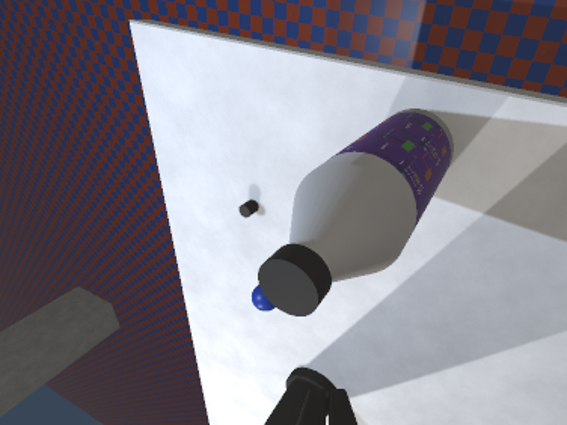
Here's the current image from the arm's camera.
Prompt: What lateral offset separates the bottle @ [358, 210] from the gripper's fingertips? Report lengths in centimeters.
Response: 1.5 centimeters right.

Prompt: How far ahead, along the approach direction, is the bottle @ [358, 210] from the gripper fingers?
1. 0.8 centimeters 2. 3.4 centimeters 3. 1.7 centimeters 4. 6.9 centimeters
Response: 4. 6.9 centimeters

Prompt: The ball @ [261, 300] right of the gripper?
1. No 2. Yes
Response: 1. No

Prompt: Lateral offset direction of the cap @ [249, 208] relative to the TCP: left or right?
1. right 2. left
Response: 2. left

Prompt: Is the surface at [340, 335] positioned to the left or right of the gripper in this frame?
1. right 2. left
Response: 1. right

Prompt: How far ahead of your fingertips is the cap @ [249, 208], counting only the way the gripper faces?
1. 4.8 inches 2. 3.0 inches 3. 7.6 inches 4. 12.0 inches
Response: 4. 12.0 inches

